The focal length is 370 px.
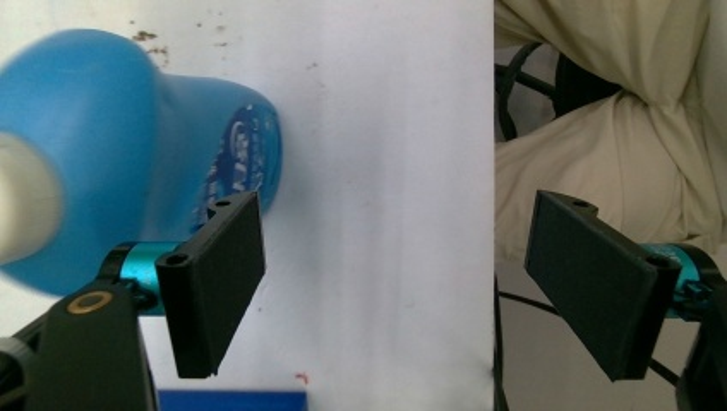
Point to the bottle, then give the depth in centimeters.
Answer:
(129, 146), 10.6 centimeters

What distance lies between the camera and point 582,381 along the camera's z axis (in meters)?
0.931

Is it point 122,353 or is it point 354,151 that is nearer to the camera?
point 122,353

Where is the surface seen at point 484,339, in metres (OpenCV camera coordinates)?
(0.090, 0.100, 0.277)

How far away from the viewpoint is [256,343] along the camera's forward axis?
28.4 centimetres

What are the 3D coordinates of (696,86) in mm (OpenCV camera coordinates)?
(323, -116, 359)

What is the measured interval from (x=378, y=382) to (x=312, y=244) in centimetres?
11.9

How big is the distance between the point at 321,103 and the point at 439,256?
0.137 metres

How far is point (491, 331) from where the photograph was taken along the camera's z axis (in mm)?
277

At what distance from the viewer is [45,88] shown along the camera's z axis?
99 millimetres

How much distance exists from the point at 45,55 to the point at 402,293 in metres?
0.233

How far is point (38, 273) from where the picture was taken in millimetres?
99

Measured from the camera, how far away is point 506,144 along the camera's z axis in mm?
434

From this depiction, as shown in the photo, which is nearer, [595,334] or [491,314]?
[595,334]

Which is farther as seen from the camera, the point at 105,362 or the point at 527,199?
the point at 527,199

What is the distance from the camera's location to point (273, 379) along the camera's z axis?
288 millimetres

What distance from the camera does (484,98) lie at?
253 mm

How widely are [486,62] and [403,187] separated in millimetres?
101
